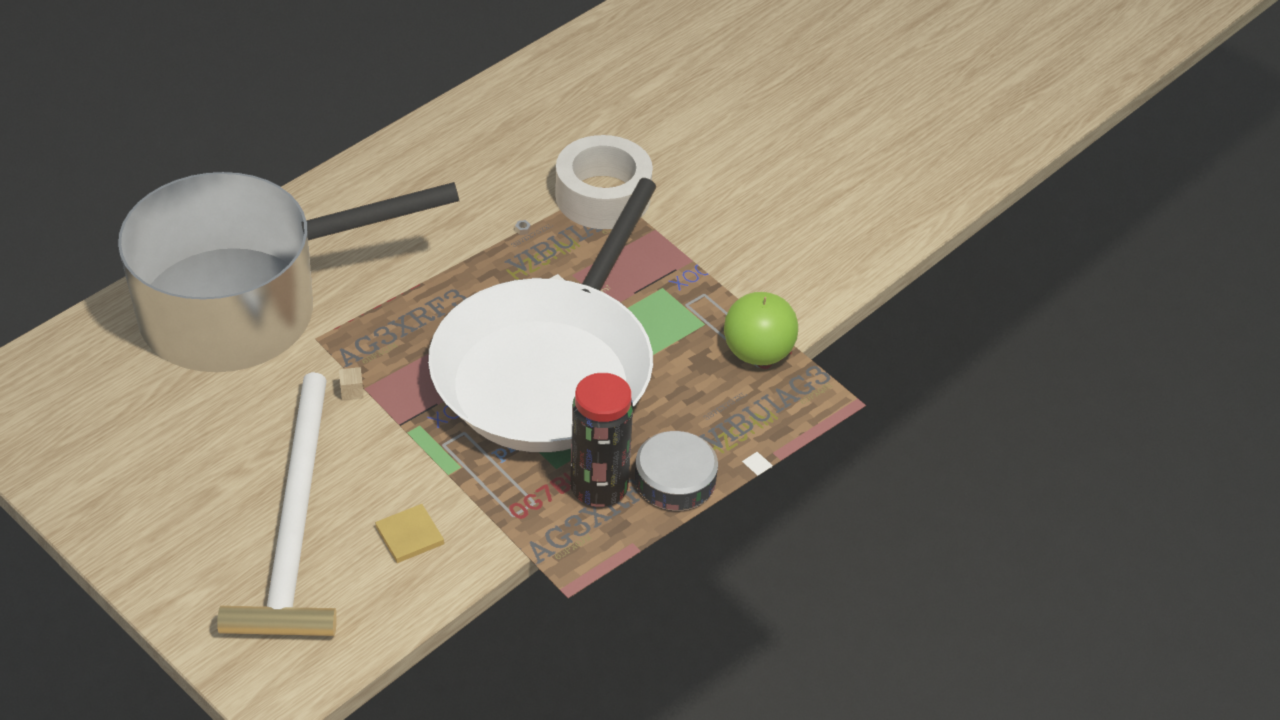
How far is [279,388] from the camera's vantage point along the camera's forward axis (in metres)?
2.054

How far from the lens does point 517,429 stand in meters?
2.022

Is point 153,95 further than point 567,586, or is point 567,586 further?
point 153,95

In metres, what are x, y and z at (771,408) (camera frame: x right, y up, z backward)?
(0.143, -0.053, -2.063)

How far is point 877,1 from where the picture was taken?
2.581 m

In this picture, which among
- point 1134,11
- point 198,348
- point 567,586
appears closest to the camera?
point 567,586

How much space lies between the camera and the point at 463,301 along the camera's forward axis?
6.861ft

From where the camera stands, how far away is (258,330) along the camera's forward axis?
2039 millimetres

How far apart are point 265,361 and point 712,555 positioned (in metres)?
0.978

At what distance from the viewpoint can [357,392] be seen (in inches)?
80.35

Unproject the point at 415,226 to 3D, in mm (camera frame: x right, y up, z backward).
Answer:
(-264, 157, -2238)

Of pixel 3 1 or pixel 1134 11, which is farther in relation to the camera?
pixel 3 1

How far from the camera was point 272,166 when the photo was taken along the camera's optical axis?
3.411m

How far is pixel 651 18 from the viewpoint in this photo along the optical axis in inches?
99.74

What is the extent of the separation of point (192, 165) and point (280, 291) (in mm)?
1467

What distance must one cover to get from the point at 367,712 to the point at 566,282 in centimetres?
83.3

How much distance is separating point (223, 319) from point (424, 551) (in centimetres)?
33.8
